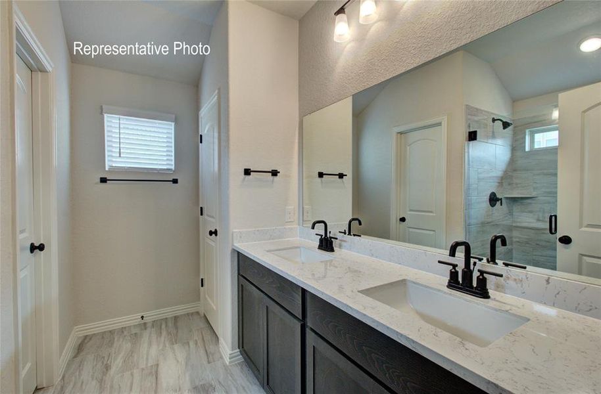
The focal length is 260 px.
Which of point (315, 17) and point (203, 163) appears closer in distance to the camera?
point (315, 17)

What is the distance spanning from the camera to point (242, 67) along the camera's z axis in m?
1.97

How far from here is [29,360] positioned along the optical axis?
5.27ft

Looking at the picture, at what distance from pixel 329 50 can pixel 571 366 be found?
6.52 feet

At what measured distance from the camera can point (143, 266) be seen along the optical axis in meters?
2.63

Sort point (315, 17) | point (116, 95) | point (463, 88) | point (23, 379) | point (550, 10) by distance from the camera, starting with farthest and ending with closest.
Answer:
point (116, 95) > point (315, 17) > point (23, 379) > point (463, 88) > point (550, 10)

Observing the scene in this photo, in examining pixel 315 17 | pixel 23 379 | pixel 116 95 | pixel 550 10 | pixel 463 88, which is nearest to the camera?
pixel 550 10

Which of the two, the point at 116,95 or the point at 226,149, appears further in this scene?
the point at 116,95

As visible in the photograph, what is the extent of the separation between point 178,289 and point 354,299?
243cm

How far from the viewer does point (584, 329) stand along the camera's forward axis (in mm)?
757

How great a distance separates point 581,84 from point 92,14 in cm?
298

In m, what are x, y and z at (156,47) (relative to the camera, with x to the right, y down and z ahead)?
(-1.29, -1.34, 2.38)

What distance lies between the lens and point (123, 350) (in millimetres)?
2143

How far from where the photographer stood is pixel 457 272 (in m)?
1.06

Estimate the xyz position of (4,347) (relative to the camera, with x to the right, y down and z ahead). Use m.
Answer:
(-1.17, 0.60, 1.05)

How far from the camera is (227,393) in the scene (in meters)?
1.67

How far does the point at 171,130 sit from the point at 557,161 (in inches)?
114

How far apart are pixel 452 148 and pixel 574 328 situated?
2.49ft

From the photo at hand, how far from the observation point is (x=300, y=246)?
1928mm

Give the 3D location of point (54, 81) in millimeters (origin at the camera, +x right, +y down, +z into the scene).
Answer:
(-1648, -772, 1771)

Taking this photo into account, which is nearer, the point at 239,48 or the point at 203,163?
the point at 239,48

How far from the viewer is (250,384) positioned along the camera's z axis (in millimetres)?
1757

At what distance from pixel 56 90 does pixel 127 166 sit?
82 centimetres
